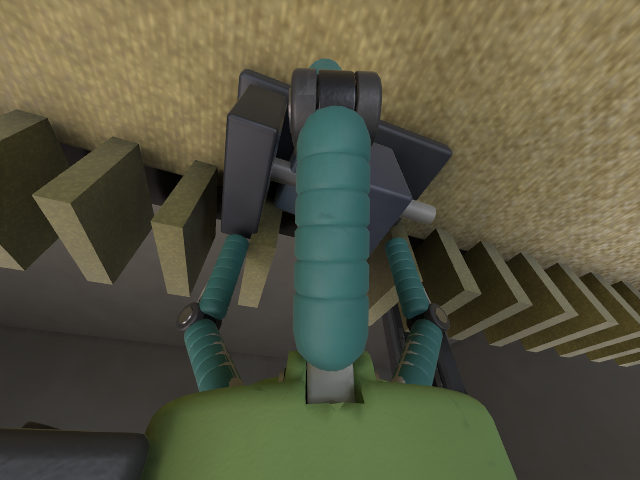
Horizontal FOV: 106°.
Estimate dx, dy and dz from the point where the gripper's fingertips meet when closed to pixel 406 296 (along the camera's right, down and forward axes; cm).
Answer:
(4.5, 4.8, -0.7)

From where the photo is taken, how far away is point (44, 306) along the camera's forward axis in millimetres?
2061

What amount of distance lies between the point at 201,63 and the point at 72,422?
3328mm

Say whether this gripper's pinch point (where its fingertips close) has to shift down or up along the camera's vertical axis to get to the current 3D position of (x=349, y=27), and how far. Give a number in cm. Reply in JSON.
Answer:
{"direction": "up", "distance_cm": 9.0}

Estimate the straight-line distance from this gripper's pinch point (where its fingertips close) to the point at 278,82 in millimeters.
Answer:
73

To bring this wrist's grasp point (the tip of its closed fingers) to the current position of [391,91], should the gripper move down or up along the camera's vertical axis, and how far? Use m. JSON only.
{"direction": "up", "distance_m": 0.070}

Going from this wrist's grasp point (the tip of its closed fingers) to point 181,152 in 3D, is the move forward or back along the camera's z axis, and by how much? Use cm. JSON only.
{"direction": "forward", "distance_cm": 4.3}

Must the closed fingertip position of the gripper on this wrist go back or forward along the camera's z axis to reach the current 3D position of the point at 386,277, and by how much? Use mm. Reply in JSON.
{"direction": "forward", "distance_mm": 59}

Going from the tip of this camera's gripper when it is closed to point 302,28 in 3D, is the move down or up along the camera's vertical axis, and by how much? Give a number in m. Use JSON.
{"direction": "up", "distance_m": 0.090}

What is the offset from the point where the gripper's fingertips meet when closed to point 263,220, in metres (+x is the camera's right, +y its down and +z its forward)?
(-0.036, 0.006, 0.029)

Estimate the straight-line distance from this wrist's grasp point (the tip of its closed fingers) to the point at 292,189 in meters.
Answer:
0.032

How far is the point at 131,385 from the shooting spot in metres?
2.377

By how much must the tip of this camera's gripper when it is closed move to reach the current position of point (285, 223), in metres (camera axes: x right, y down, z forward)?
(-0.035, 0.001, 0.125)

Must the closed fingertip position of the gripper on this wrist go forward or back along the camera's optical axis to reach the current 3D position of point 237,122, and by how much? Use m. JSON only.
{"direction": "back", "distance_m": 0.029}

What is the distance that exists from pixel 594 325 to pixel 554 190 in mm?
140

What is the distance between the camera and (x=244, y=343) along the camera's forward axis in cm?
265.7

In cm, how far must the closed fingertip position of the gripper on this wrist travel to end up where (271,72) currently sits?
8.2

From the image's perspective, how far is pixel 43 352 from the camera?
232.6cm

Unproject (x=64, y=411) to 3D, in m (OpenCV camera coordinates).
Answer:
(-2.256, 1.514, 2.122)

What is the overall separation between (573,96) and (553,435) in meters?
2.565
